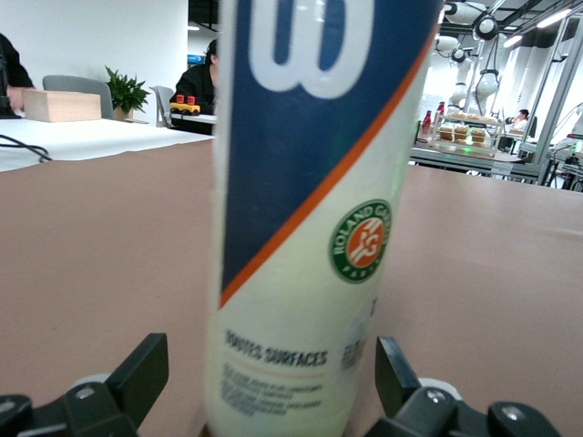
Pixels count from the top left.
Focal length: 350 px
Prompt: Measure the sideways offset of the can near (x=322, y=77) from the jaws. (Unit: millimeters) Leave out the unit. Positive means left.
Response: -18

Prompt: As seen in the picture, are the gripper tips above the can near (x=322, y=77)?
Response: no

